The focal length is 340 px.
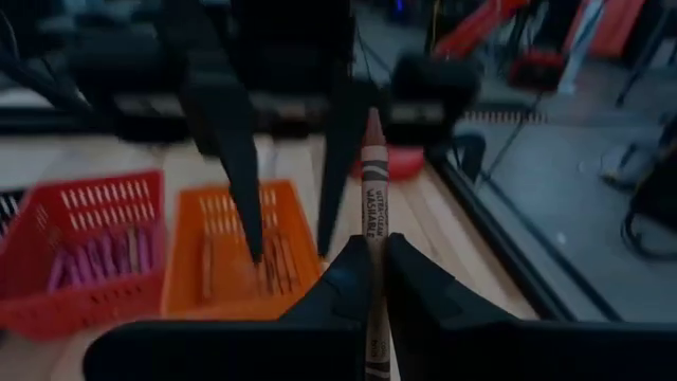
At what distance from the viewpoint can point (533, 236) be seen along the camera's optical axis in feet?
5.535

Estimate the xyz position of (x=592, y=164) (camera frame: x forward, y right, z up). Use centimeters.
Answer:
(238.2, 176.3, 19.1)

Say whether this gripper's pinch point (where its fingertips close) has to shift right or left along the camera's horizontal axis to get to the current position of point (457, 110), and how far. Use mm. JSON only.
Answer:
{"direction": "right", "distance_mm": 51}

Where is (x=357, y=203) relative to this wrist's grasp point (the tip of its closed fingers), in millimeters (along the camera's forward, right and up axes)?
(319, 7, 3)

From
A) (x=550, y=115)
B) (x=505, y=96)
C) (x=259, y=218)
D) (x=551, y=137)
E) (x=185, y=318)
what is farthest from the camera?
(x=505, y=96)

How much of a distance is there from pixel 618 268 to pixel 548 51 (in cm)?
289.1

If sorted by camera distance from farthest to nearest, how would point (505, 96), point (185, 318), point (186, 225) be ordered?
point (505, 96) > point (186, 225) > point (185, 318)

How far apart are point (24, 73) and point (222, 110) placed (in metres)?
0.496

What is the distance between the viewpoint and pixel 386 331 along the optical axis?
9.4 cm

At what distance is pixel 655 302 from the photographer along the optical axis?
139.5 centimetres

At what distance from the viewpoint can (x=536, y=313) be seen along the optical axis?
1.015 ft

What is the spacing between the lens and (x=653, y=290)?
1.449m

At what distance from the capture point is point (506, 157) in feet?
7.820

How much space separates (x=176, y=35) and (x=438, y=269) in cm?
15.4

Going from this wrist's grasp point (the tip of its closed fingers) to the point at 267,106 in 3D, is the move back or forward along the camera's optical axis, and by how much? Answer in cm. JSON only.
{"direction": "forward", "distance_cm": 6.3}

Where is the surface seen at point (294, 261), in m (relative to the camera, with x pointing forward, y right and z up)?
(0.332, -0.047, -0.068)

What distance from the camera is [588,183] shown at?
7.078ft

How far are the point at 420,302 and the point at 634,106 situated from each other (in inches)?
179.28

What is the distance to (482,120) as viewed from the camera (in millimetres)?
2930

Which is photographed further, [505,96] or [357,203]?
[505,96]

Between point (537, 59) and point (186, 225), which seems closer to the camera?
point (186, 225)

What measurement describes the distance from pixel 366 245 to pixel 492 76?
4.405 m

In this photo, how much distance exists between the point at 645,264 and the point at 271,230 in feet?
6.401

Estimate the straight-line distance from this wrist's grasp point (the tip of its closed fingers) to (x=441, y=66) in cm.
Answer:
10.2

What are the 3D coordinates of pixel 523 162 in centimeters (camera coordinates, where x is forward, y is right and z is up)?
(234.1, 124.3, 20.2)

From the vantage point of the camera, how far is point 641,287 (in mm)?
1460

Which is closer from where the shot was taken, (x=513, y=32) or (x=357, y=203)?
(x=357, y=203)
